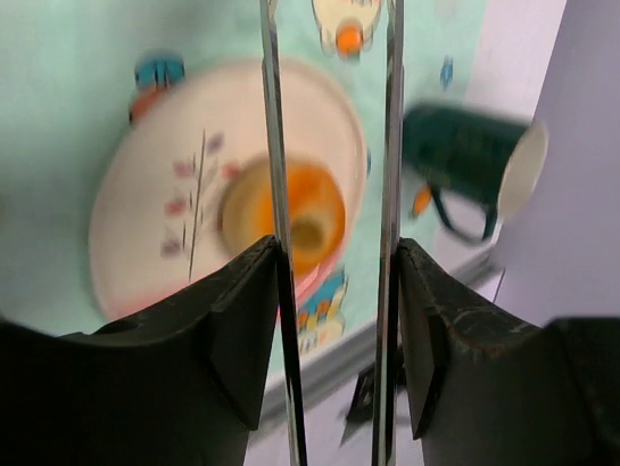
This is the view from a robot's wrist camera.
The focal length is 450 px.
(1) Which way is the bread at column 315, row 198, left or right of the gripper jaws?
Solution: left
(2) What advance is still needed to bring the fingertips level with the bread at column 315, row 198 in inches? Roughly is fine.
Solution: roughly 4 inches
